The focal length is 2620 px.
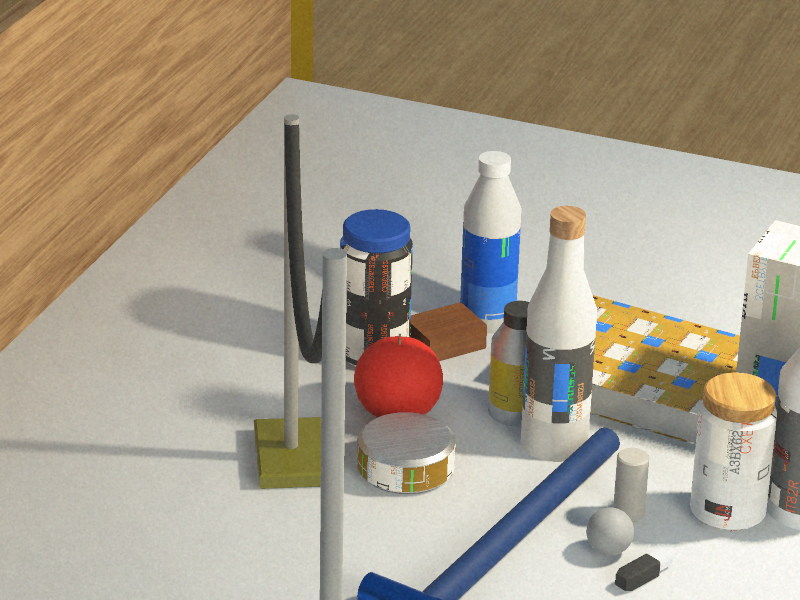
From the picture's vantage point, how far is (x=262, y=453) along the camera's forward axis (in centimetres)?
228.1

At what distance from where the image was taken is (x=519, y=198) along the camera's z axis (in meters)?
2.743

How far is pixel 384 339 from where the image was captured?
7.695 feet

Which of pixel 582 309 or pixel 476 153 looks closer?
pixel 582 309

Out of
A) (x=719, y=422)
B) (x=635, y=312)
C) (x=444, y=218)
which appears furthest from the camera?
(x=444, y=218)

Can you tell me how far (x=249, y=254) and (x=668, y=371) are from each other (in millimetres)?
476

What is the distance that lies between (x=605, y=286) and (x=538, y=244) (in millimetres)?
105

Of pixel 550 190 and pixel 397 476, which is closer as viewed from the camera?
pixel 397 476

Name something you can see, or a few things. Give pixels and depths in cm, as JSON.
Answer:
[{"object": "bottle", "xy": [491, 241], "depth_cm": 245.0}, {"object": "can", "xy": [406, 453], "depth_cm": 224.9}]

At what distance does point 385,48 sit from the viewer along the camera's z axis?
192.41 inches

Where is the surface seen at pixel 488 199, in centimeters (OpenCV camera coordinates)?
(8.2, -9.3, 243.7)

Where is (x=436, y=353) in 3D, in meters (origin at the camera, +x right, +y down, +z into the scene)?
(0.034, 0.050, 2.446)

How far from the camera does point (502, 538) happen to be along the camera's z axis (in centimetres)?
216.3

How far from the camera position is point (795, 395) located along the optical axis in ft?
7.112

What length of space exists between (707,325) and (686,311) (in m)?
0.032

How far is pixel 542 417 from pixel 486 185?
26.0cm

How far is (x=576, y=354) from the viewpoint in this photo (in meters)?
2.255

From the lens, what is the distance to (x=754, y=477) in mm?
2190
